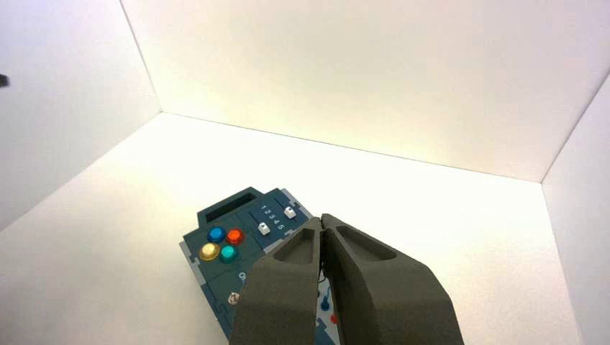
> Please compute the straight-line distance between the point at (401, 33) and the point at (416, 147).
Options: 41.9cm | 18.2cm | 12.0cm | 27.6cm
27.6cm
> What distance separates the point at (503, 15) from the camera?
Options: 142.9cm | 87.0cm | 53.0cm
53.0cm
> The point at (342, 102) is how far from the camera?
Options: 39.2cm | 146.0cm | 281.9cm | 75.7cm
75.7cm
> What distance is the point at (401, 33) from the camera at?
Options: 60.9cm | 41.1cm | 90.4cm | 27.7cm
60.9cm
